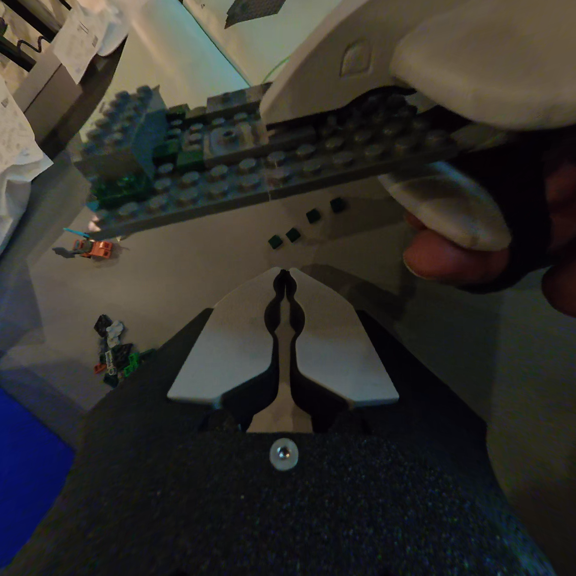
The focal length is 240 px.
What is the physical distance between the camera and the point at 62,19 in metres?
1.901

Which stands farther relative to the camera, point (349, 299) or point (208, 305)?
point (208, 305)

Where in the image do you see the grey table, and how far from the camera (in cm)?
[174, 280], 21.4 cm

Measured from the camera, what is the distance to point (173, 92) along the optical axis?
0.218 meters

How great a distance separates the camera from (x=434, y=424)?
0.058m

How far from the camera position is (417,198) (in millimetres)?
70

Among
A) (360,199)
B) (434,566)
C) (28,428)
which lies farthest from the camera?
(28,428)

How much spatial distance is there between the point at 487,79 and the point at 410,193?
0.098ft

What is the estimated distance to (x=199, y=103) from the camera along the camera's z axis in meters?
0.202

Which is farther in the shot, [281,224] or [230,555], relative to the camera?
[281,224]

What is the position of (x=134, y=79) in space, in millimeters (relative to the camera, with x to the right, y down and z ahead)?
(-159, -216, 250)

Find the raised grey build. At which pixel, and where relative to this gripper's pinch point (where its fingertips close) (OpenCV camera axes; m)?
[236, 173], offset (-0.013, -0.023, -0.076)

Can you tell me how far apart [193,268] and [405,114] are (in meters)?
0.183

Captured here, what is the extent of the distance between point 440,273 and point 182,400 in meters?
0.079

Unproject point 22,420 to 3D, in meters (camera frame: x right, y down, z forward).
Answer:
(-0.268, 0.134, 0.244)

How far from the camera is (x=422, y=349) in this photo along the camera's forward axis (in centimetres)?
14.0

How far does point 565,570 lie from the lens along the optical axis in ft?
0.354

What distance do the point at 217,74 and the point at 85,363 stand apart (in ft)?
0.969

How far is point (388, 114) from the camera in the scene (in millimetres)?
69
